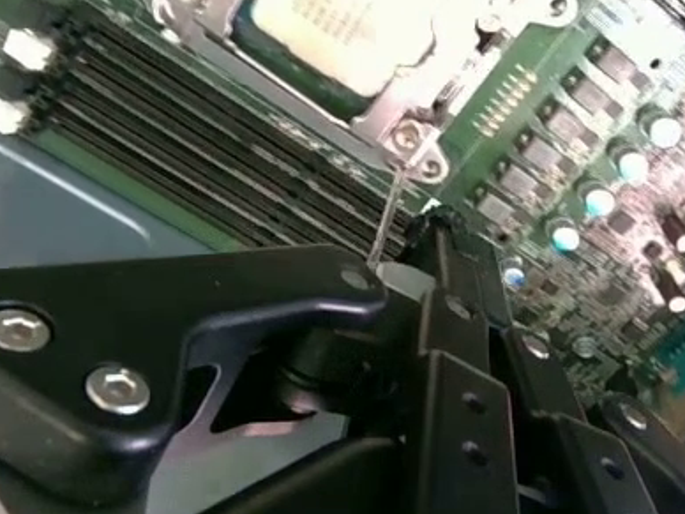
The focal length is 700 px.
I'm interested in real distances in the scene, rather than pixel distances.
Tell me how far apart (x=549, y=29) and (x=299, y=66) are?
0.069 m

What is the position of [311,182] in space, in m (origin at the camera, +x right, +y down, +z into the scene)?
(-0.009, -0.022, 0.217)

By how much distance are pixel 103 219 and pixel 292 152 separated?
6.0 centimetres

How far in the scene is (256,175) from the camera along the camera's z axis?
217 mm

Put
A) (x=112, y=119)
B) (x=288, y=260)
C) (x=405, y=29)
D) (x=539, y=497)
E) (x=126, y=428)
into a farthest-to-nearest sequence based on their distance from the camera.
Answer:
(x=112, y=119), (x=405, y=29), (x=288, y=260), (x=539, y=497), (x=126, y=428)

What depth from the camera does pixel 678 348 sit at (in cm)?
23.0

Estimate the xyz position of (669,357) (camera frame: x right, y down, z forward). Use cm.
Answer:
(11.4, 3.5, 23.3)

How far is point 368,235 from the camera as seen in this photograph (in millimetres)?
223

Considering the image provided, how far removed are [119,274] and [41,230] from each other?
0.120 m

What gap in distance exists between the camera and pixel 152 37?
7.91 inches

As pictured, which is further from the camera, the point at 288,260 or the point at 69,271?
the point at 288,260

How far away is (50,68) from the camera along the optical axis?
0.641ft

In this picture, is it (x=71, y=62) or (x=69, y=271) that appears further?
(x=71, y=62)

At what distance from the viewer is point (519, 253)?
0.224 m

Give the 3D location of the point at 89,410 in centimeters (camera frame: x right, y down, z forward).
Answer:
(-2.5, 1.5, 7.1)

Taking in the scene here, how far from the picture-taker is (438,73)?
19.3cm

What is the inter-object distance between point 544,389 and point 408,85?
10.8cm

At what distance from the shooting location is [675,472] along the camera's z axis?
0.340 feet

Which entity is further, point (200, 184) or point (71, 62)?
point (200, 184)

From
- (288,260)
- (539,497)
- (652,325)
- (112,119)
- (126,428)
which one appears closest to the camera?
(126,428)

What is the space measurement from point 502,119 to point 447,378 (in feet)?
0.413

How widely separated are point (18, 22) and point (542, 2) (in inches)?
5.62

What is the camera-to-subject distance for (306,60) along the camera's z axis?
19.3 centimetres
